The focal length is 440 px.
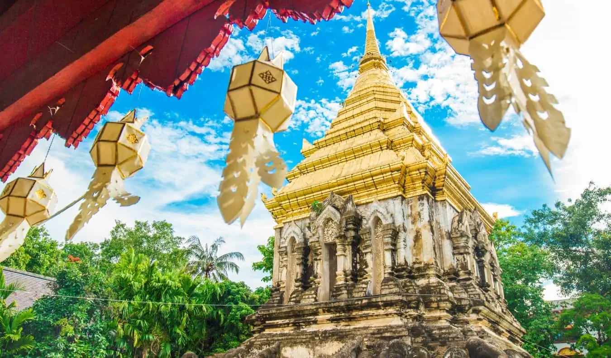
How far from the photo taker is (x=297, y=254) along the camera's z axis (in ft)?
38.0

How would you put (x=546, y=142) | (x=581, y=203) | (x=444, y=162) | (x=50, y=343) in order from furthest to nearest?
(x=581, y=203)
(x=50, y=343)
(x=444, y=162)
(x=546, y=142)

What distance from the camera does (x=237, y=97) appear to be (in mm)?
2293

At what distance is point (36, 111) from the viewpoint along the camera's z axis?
12.3 ft

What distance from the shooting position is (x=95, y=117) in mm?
3564

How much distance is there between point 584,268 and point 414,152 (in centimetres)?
1486

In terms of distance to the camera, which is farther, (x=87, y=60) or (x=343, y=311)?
(x=343, y=311)

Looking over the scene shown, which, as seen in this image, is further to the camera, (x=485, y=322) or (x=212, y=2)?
(x=485, y=322)

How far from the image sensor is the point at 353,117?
1348cm

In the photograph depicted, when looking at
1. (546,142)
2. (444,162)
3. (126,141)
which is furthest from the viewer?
(444,162)

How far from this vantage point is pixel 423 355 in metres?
7.14

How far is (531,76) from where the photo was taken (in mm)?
1481

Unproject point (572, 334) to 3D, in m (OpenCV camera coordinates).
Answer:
(10.38, 6.04, 16.95)

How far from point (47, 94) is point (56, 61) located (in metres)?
0.36

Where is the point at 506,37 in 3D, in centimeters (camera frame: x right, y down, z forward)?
(71, -50, 155)

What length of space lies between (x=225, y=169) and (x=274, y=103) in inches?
17.3

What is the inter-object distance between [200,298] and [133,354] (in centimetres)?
353

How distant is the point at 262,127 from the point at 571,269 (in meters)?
23.3

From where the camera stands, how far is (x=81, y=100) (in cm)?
357

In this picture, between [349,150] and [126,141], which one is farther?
[349,150]

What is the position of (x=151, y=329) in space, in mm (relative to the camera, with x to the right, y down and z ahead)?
(-6275, 6109, 17766)

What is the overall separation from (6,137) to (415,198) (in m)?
8.46

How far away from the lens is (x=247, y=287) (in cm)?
2173
